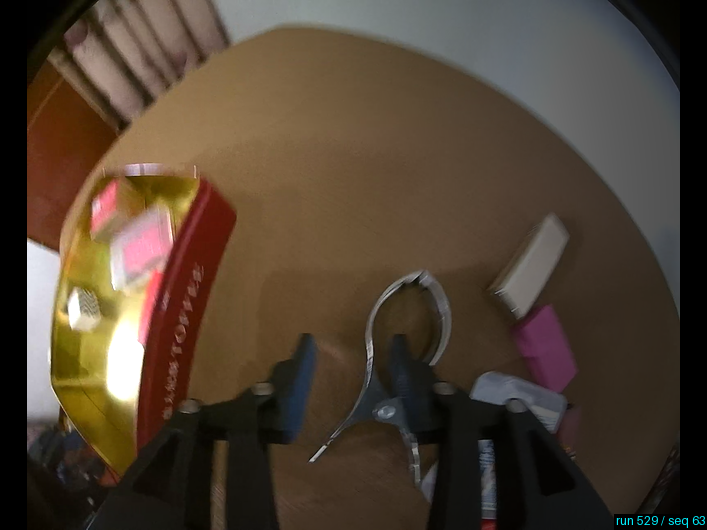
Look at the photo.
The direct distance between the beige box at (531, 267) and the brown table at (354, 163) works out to 146 mm.
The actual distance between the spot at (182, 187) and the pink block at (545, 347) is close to 267 mm.
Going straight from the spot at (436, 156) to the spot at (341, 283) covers 126 mm.
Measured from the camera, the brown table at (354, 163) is 176 mm away.
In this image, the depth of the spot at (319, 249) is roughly 160 mm.
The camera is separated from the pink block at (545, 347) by 120 mm.
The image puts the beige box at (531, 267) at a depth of 132 mm.
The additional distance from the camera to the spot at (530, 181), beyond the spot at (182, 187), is 26 mm.
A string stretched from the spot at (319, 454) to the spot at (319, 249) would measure 132 mm.
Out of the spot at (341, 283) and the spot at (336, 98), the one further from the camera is the spot at (336, 98).
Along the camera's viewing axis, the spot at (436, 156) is 175 mm out.
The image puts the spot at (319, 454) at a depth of 127 mm.
